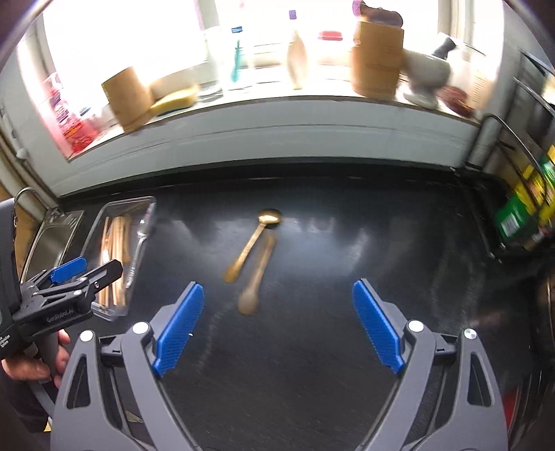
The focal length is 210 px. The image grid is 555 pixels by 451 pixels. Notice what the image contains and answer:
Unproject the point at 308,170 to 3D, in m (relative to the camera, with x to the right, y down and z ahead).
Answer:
(0.061, -0.118, 0.425)

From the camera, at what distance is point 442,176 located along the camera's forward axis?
38.1 cm

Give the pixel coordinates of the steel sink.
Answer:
(52,239)

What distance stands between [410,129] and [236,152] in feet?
1.171

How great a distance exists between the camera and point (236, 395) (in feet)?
0.744

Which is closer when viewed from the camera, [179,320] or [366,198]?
[179,320]

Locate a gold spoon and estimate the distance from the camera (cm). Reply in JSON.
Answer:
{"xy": [253, 243], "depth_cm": 36.2}

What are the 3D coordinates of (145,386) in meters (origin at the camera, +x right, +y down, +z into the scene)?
(-0.041, 0.048, 0.042)

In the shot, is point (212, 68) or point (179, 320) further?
point (212, 68)

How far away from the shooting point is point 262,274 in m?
0.329

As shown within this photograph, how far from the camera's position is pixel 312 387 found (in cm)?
22.6

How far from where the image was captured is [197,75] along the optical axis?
320mm

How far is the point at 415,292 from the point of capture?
27.9 centimetres

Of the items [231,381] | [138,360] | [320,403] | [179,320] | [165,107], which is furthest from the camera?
[165,107]

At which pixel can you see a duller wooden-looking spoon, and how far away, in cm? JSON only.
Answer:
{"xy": [257, 278], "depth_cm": 32.7}

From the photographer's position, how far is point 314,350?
0.257 meters

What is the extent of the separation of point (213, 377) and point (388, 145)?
0.510 meters

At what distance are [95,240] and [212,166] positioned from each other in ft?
1.167

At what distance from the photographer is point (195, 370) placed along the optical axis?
0.250m

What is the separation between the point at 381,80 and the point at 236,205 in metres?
0.355

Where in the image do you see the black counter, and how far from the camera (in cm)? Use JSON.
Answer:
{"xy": [312, 364], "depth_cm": 24.6}
